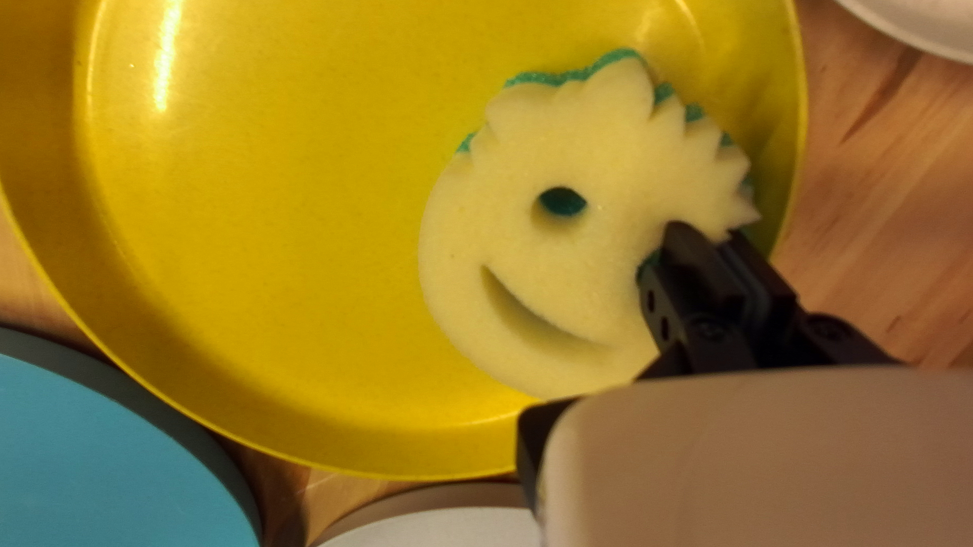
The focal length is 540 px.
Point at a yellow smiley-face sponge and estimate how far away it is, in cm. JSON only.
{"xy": [555, 251], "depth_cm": 15.1}
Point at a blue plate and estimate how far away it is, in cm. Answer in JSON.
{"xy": [90, 456], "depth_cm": 26.1}
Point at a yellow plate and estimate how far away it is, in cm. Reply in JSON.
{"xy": [227, 227], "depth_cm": 19.8}
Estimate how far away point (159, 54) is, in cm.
16.8
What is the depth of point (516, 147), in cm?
14.0
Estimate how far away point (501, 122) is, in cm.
13.8
